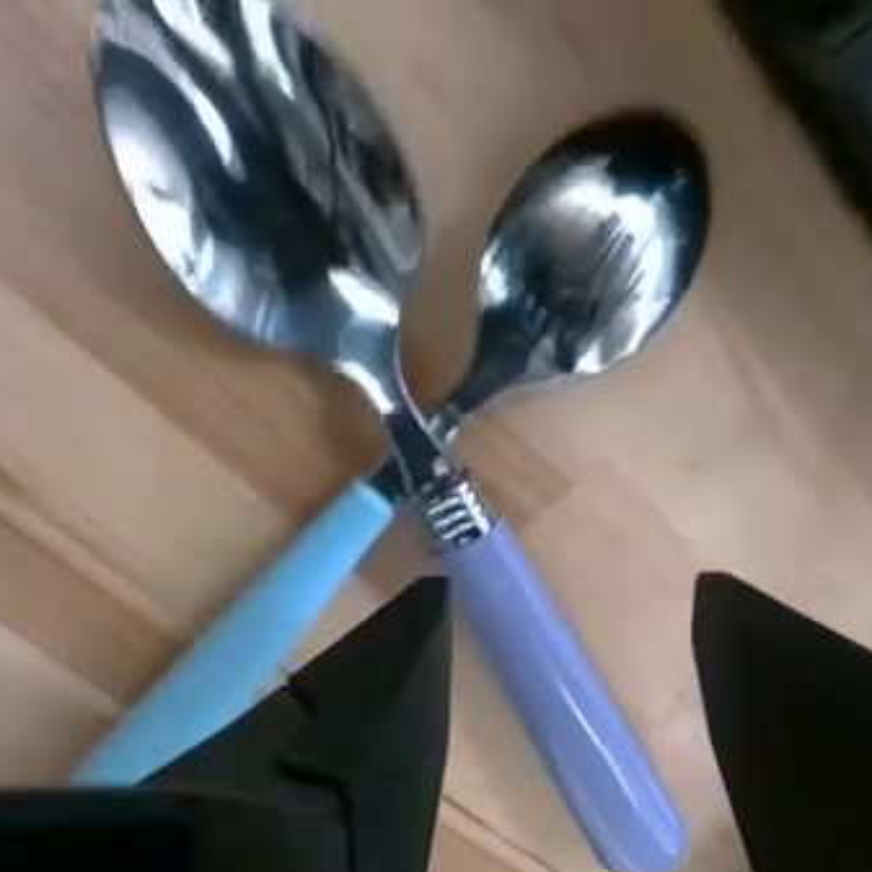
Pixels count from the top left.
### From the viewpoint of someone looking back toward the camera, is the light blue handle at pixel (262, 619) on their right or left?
right

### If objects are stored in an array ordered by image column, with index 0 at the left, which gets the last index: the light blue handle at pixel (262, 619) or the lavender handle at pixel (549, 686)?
the lavender handle

